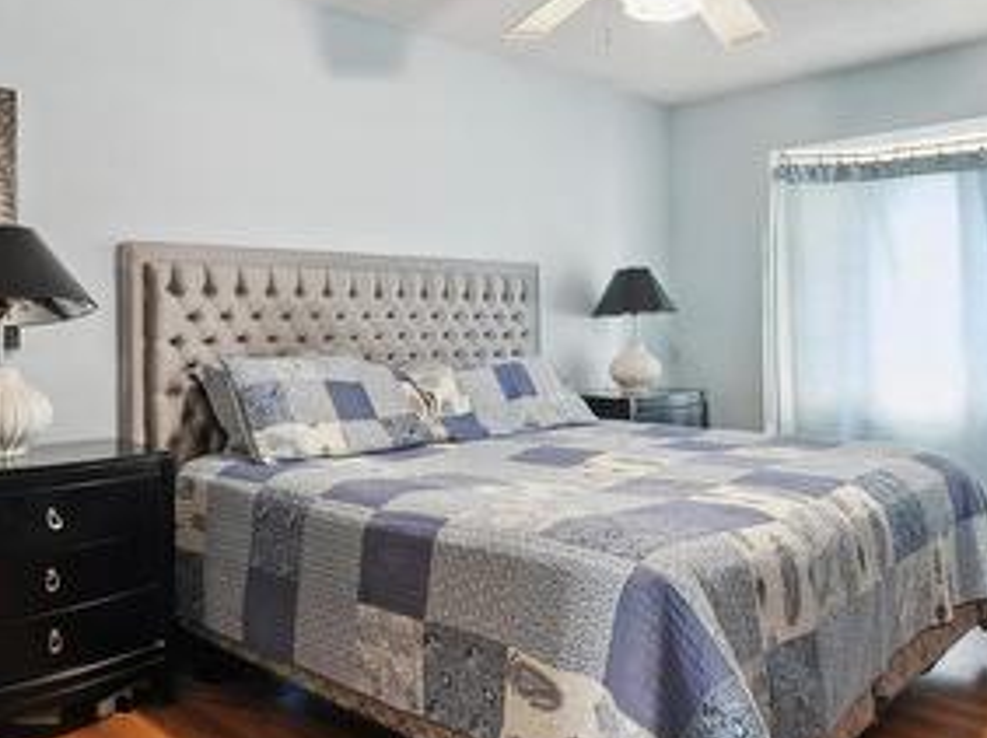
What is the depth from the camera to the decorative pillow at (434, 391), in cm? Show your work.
Opposite edges: (420, 359), (463, 415)
Real size across the line of sight ≈ 28.0 cm
Size in the image = √((463 − 420)² + (415 − 359)²) = 71 px
Focal length ≈ 880 px
Depth = focal length × real size / size in the image = 880 × 28.0 / 71 = 347.0 cm
